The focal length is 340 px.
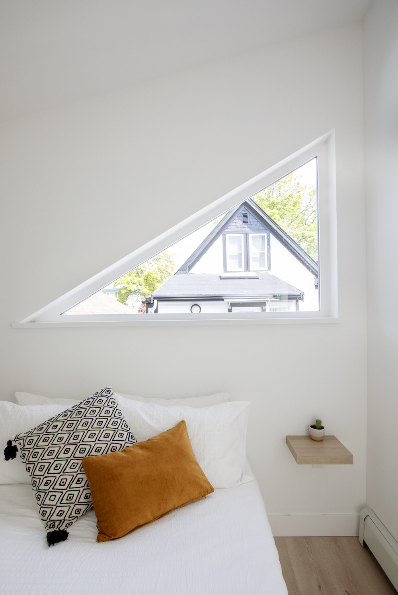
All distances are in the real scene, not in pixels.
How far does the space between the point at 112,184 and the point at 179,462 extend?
4.83 feet

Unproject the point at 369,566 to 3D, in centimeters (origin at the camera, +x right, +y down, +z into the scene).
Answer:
(83, 131, 163)

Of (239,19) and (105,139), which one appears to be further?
(105,139)

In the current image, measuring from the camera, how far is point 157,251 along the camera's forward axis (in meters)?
2.01

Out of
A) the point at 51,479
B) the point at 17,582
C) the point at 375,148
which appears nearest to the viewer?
the point at 17,582

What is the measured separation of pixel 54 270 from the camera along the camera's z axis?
1.94 metres

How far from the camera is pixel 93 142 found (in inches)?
75.1

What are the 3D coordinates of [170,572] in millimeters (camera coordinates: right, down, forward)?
(-90, 856, 1050)

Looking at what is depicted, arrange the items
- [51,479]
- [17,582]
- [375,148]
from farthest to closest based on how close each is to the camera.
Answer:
1. [375,148]
2. [51,479]
3. [17,582]

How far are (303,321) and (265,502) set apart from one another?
104 cm

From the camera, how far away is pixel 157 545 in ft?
3.82

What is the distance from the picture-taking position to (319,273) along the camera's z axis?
1.97 m

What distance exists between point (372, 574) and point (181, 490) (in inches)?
42.1

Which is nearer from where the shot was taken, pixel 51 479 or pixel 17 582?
pixel 17 582

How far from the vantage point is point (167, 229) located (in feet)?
6.16

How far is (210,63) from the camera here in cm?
186

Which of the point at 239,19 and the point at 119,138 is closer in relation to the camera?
the point at 239,19

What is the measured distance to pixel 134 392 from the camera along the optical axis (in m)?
1.94

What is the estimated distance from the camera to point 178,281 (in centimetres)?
204

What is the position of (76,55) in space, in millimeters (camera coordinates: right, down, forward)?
(-578, -1146, 1595)

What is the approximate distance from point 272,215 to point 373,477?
1.53m

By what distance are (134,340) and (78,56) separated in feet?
4.75

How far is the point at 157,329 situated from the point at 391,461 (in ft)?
4.40
